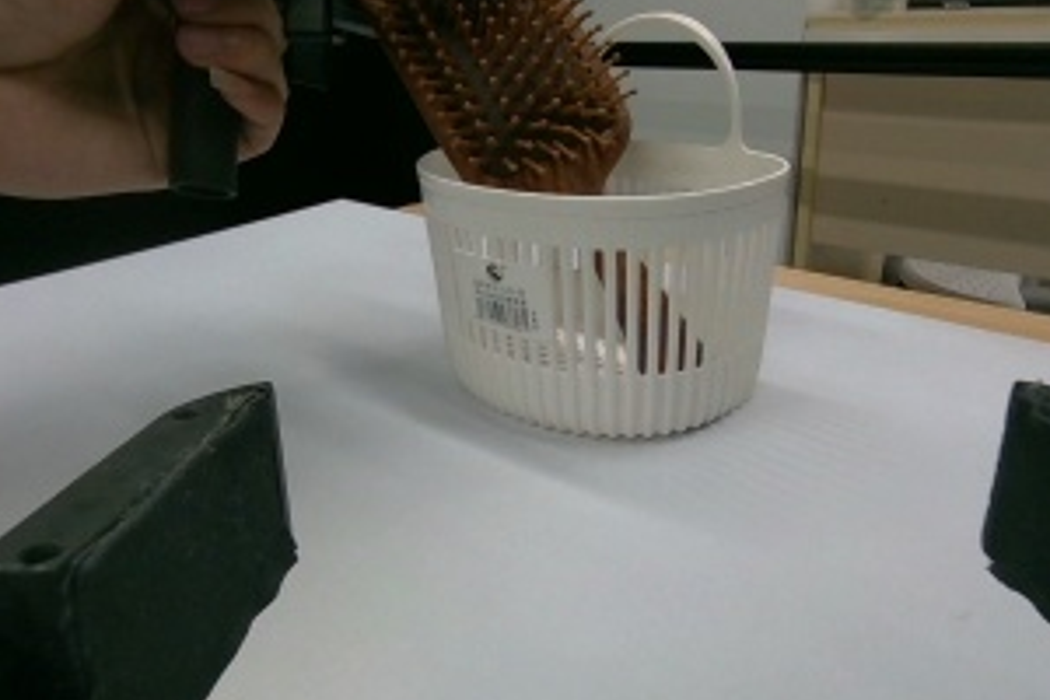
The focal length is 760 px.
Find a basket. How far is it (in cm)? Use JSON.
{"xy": [603, 288], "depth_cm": 27.7}
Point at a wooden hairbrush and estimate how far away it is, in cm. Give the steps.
Location: (512, 78)
Edge pixels: (421, 111), (585, 25)
Size in pixels = sqrt((585 - 421)^2 + (111 - 25)^2) = 185 px
Actual size: about 8.0 cm
Distance from the camera = focal length * actual size / size in pixels = 760 * 8.0 / 185 = 32.9 cm
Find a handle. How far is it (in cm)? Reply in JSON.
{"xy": [670, 19], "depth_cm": 32.6}
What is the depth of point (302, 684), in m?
0.203
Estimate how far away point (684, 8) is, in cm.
146.9
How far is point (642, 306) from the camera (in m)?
0.282
